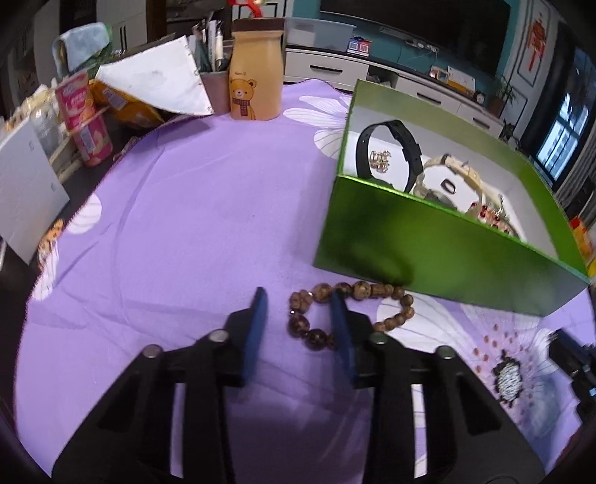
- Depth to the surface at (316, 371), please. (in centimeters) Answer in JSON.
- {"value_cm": 10.6}
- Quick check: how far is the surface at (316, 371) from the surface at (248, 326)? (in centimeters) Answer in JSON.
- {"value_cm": 5.0}
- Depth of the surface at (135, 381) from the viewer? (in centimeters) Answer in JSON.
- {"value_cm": 4.9}
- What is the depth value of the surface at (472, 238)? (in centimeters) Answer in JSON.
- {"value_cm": 8.8}
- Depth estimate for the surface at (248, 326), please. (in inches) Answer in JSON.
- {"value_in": 3.4}
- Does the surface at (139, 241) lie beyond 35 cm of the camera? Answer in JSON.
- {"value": false}
